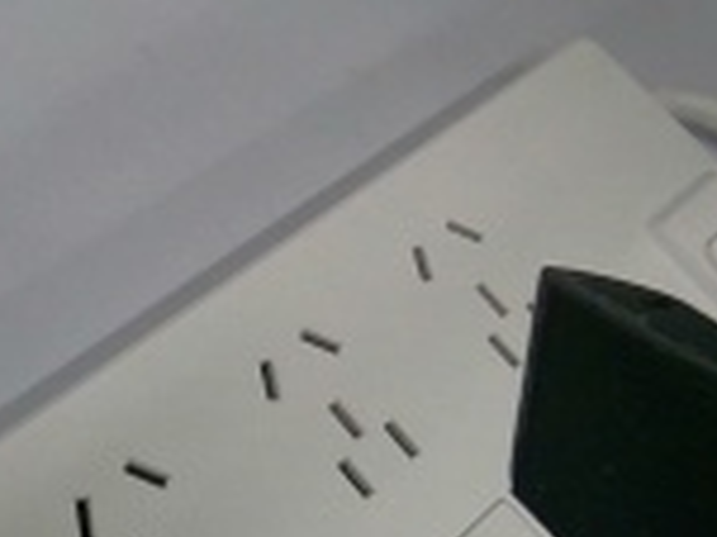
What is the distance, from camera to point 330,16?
275mm

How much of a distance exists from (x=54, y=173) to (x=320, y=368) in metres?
0.074

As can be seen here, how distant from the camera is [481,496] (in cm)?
20.0

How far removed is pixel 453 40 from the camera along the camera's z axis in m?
0.289

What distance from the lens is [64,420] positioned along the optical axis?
17.2cm

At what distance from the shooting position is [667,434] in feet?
0.311

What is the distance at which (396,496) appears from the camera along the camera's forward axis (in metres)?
0.193

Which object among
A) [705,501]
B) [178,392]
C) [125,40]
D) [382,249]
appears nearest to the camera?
[705,501]

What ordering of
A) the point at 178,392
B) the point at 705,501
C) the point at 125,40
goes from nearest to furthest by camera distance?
1. the point at 705,501
2. the point at 178,392
3. the point at 125,40

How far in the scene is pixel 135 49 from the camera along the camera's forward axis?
0.805 feet

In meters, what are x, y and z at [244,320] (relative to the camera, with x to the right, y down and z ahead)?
(-0.022, 0.010, 0.197)

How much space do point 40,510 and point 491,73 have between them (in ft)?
0.578

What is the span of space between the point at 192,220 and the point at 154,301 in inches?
0.89

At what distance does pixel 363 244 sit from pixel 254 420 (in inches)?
1.85

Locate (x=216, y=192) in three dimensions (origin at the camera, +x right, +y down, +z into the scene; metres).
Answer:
(-0.033, -0.017, 0.236)

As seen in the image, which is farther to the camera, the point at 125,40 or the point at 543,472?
the point at 125,40

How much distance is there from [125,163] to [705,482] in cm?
16.5

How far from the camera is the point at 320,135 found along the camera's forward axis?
10.08 inches

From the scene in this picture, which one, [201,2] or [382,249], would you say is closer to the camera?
[382,249]

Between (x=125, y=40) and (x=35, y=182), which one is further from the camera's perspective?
(x=125, y=40)

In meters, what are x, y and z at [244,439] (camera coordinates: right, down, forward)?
(-0.021, 0.031, 0.185)

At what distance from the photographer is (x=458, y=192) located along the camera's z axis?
232mm

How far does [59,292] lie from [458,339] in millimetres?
81
